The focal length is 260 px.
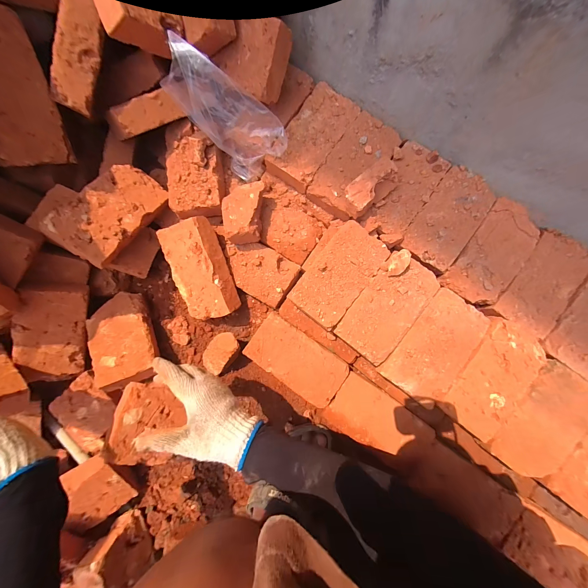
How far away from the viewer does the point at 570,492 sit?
441 mm

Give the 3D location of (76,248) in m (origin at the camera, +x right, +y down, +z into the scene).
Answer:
(-0.373, -0.078, 0.441)

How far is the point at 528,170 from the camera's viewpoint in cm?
44.6

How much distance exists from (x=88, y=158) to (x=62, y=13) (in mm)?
254

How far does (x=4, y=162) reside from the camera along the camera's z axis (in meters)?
0.425

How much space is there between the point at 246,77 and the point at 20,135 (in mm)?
386

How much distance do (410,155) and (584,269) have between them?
0.384 meters

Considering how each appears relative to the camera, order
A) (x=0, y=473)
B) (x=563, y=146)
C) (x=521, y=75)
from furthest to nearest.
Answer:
(x=563, y=146) → (x=521, y=75) → (x=0, y=473)

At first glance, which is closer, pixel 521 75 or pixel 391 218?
pixel 521 75

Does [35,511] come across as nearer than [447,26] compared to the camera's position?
Yes

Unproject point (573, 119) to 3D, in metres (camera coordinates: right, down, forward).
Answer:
(0.389, -0.243, 0.358)

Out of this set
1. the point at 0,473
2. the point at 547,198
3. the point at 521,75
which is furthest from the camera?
the point at 547,198

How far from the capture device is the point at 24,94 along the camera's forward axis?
16.18 inches

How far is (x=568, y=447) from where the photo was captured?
1.461 ft

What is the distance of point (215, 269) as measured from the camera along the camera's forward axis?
0.503 metres

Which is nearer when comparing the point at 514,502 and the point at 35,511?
the point at 35,511

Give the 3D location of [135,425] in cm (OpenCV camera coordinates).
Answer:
(-23.1, 19.2, 37.6)

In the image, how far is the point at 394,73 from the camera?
1.432ft

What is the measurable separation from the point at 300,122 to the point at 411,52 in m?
0.215

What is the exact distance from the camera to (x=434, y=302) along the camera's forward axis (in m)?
0.482

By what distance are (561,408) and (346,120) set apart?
66.6 centimetres

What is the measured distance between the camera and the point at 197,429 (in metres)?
0.319

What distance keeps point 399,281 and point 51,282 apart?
2.198 feet
